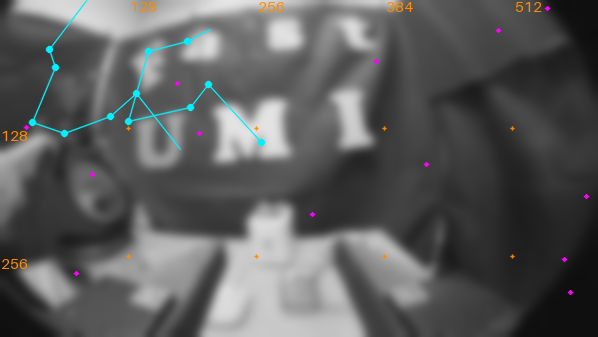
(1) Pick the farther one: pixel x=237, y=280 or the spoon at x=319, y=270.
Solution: Pixel x=237, y=280.
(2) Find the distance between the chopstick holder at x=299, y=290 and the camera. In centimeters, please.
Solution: Approximately 36.8cm.
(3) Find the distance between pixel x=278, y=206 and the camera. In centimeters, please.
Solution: Approximately 71.9cm.
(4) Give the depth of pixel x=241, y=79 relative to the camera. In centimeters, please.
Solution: Approximately 97.7cm.
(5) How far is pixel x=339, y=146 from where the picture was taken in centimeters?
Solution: Approximately 94.7cm.
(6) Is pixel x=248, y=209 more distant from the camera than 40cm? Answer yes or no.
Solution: Yes.
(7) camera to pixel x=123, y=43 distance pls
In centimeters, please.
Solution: Approximately 89.9cm.
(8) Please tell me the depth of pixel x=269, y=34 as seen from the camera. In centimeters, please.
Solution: Approximately 97.7cm.
